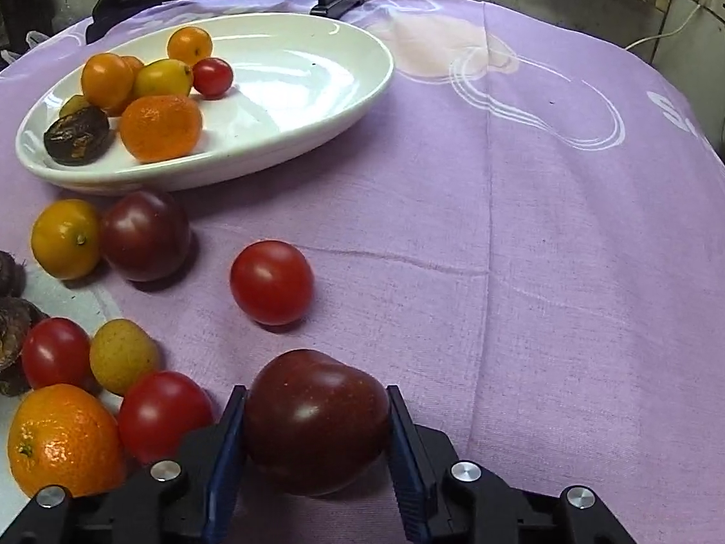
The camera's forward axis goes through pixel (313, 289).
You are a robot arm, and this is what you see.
What is the 3D position of the dark red plum relative to the camera, given as x, y, z in cm with axes x right, y down, z forward?
(-0.1, 3.0, 9.3)
